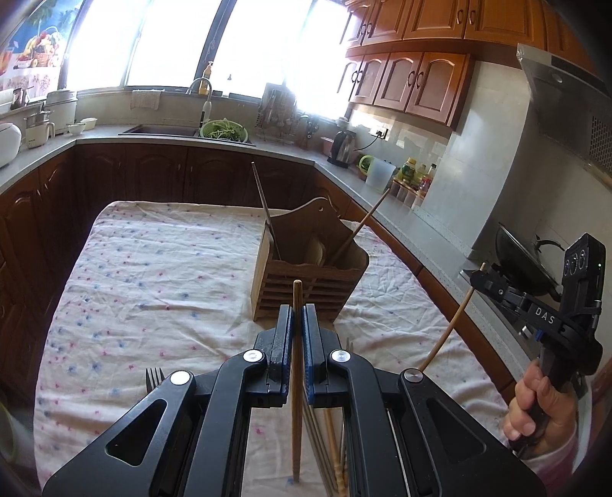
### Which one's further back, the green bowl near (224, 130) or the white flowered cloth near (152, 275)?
The green bowl.

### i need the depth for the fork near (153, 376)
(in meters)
Around 0.211 m.

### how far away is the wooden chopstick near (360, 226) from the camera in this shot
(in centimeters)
Around 36.5 cm.

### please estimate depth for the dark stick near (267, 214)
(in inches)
Around 12.5 in.

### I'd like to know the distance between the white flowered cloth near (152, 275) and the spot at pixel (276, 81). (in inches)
Around 73.1 in.

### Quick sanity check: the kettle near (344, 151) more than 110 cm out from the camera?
Yes.

